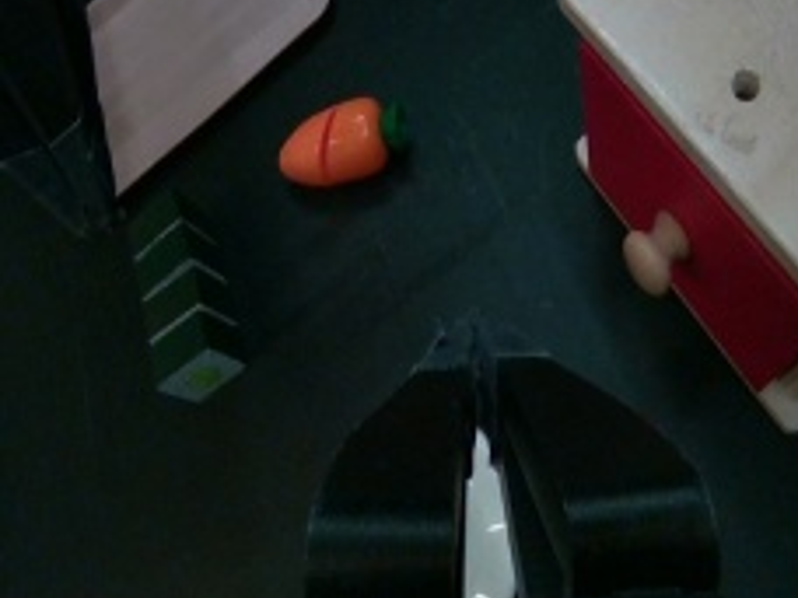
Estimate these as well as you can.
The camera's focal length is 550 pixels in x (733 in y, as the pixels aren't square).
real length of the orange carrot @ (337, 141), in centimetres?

About 7.9 centimetres.

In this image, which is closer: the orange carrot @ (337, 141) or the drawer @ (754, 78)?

The drawer.

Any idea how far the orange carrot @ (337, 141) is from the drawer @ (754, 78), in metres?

About 0.226 metres.

